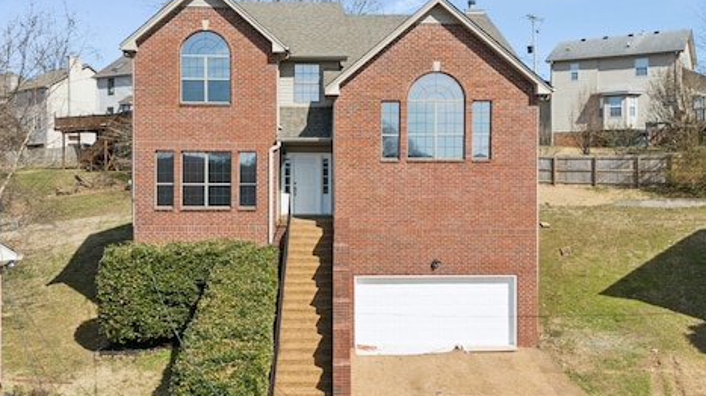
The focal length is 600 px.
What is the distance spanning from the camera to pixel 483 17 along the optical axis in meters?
22.5

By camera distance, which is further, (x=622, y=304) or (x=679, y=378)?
(x=622, y=304)

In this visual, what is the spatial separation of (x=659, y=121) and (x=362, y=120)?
101 ft

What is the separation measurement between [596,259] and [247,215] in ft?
38.2

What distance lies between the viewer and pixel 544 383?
48.8ft

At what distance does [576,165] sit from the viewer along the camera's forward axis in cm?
2970

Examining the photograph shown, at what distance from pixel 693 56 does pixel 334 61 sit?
1573 inches

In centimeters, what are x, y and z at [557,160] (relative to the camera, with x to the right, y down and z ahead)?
(996, -183, 2979)

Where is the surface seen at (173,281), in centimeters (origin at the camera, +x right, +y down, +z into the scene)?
(-489, 227, 1636)

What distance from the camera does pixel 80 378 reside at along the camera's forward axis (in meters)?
15.1

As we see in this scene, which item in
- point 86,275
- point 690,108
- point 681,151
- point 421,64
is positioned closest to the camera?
point 421,64

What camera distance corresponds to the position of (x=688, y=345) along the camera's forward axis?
51.9 feet

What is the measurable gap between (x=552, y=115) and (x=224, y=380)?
133ft

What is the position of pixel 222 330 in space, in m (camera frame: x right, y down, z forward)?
(-2.68, 2.71, 12.45)

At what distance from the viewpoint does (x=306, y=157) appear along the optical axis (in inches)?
796

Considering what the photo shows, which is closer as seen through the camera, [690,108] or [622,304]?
[622,304]

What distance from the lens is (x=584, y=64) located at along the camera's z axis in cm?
4567

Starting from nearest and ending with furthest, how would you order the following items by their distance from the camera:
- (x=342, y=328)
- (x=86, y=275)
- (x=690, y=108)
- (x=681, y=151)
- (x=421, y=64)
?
(x=342, y=328), (x=421, y=64), (x=86, y=275), (x=681, y=151), (x=690, y=108)

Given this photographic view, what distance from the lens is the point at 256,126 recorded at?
18.3m

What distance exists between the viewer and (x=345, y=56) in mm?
19584

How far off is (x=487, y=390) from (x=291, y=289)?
18.5 ft

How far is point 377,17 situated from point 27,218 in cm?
1933

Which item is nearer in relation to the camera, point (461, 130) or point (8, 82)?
point (461, 130)
